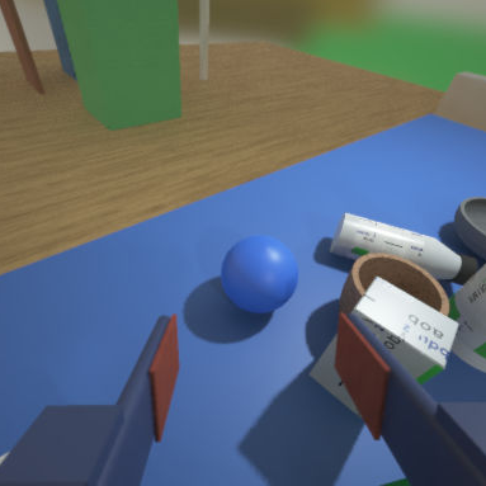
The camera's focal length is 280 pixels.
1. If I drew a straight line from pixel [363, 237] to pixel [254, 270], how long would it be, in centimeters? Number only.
13.9
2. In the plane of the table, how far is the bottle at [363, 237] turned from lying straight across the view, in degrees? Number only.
20
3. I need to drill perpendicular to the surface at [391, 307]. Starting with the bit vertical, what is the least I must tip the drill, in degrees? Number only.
0
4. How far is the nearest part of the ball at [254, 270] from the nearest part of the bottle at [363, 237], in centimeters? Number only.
6.9
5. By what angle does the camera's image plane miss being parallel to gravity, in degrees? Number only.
43
